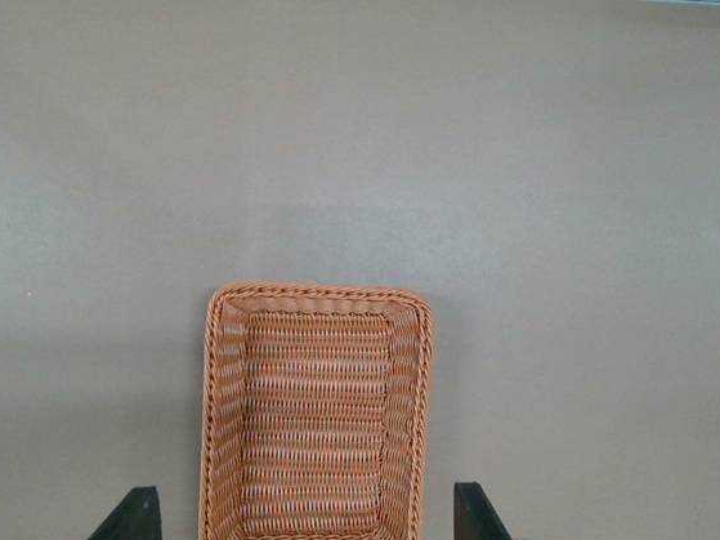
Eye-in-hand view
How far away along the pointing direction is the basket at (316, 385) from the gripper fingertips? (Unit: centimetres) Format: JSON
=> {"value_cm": 43.0}
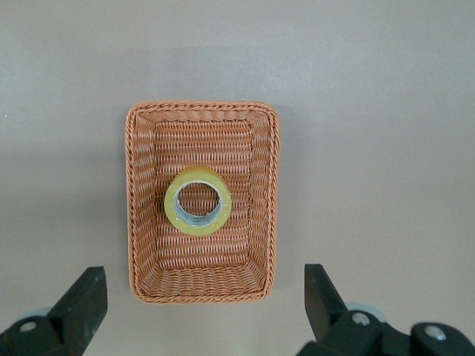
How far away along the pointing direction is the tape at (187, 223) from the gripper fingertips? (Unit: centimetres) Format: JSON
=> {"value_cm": 40.5}
